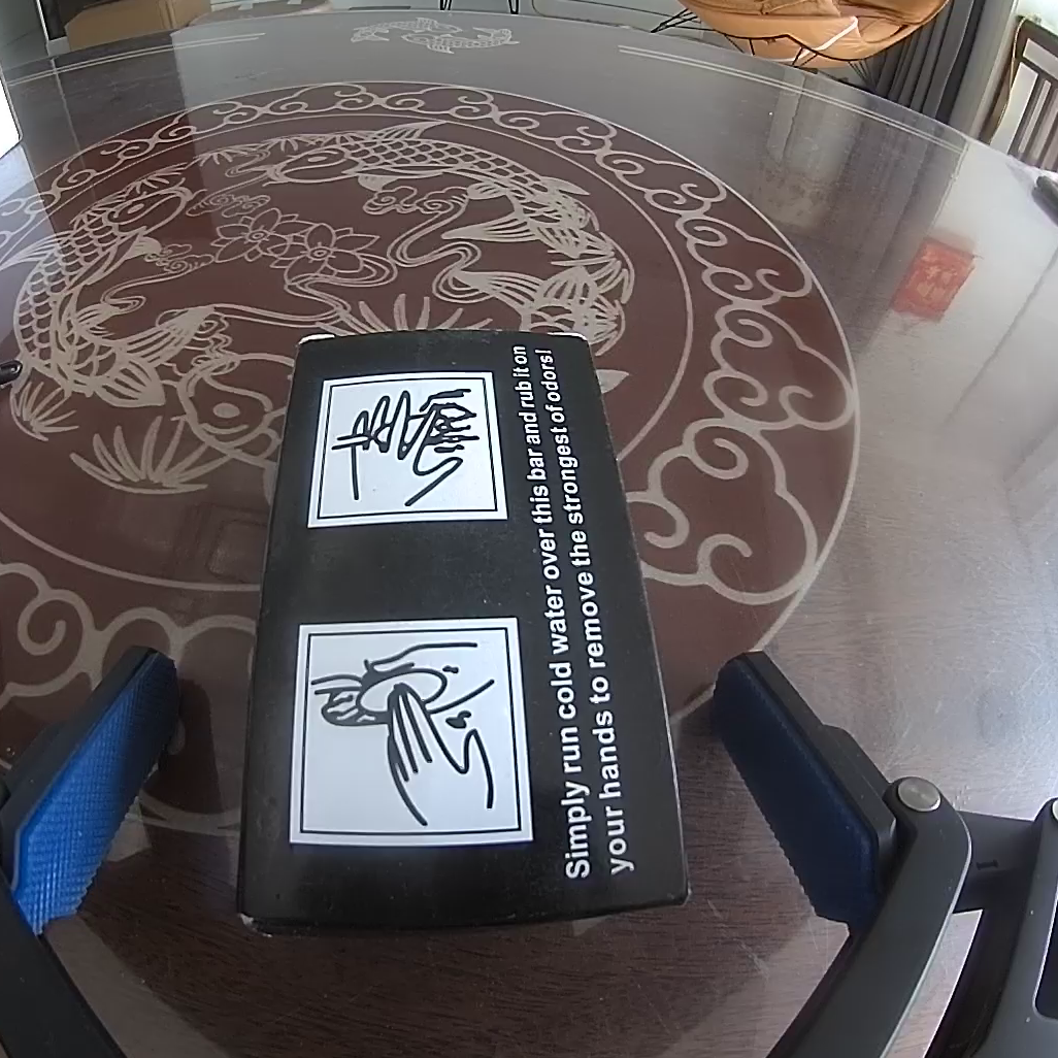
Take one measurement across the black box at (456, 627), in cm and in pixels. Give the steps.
Actual span ≈ 5.4 cm
Edge pixels: (257, 636), (648, 619)
Apparent span = √((648 − 257)² + (636 − 619)²) = 391 px
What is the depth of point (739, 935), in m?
0.080
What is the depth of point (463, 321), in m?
0.169
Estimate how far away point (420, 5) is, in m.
2.104
